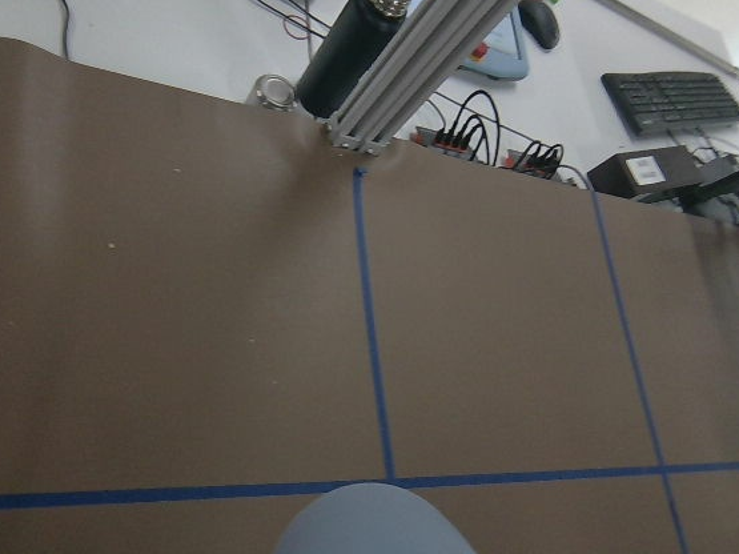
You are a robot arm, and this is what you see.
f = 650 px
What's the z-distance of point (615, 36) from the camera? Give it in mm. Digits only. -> 1221
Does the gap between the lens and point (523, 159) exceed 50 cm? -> Yes.
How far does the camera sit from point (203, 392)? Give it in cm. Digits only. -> 56.3
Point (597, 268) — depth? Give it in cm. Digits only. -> 83.1
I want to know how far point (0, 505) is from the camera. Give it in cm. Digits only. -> 47.6
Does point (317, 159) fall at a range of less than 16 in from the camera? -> No.
